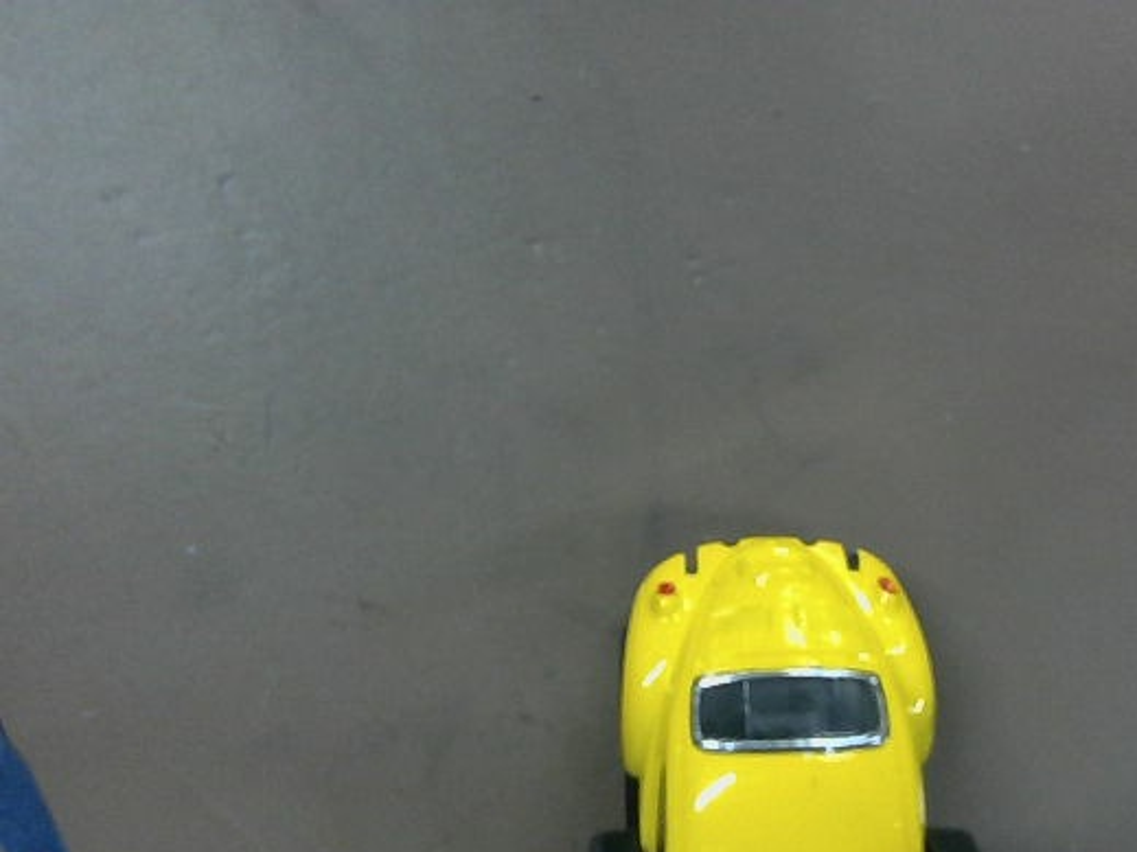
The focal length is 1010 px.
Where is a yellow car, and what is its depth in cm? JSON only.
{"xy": [776, 658], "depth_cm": 14.2}
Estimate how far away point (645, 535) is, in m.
0.17
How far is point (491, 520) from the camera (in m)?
0.17
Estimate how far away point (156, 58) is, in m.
0.16
